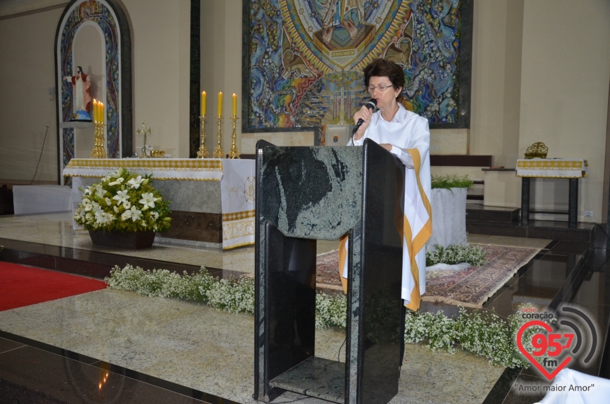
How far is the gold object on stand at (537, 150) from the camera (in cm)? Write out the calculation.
Opposite edges: (526, 150), (548, 150)
Real span ≈ 32.3 cm
Span in pixels = 548 − 526 = 22 px
Focal length ≈ 530 px
Depth = focal length × real span ÷ span in pixels = 530 × 32.3 ÷ 22 = 778.1 cm
